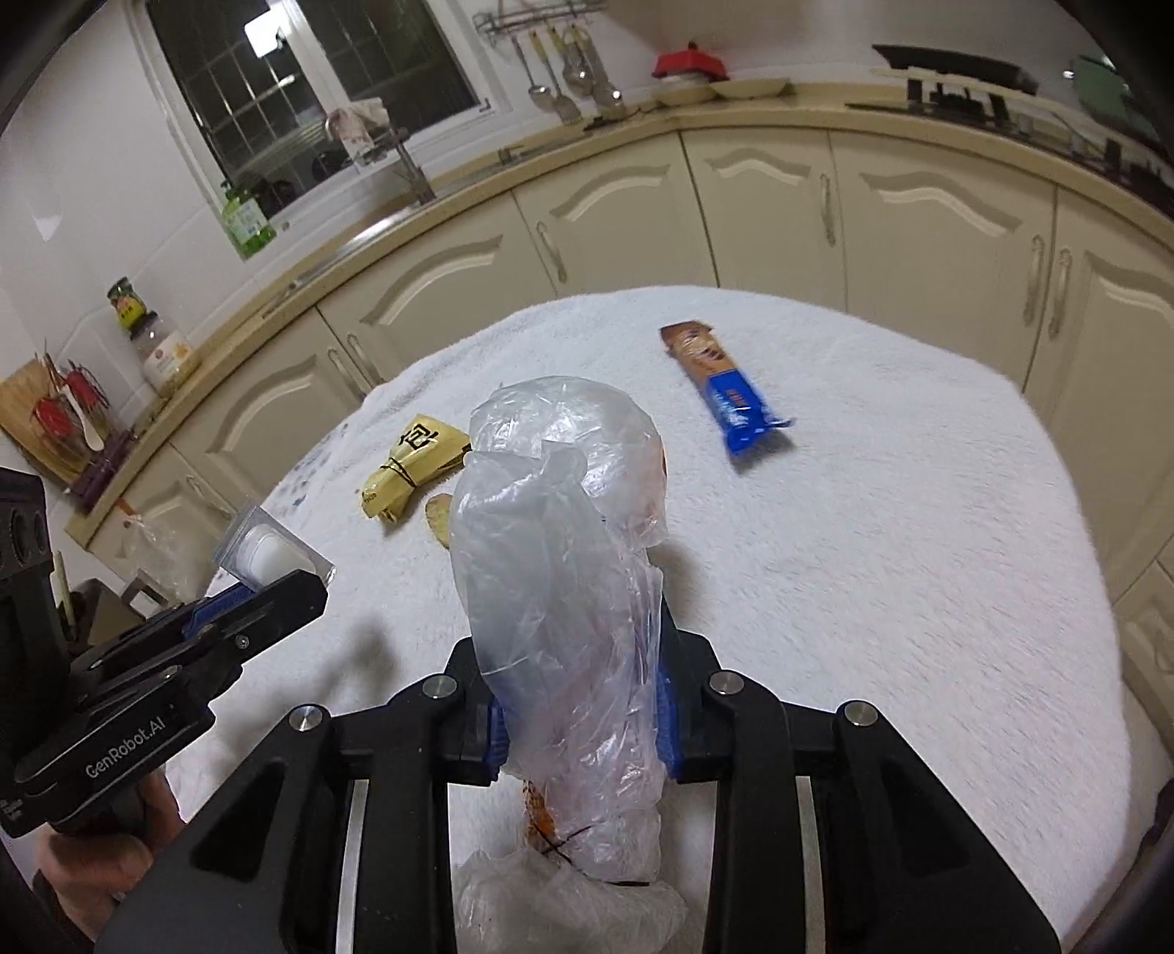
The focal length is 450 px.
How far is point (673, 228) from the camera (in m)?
0.891
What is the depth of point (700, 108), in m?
0.798
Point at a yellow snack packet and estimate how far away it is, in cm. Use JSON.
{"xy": [430, 448], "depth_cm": 24.2}
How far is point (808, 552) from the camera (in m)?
0.145
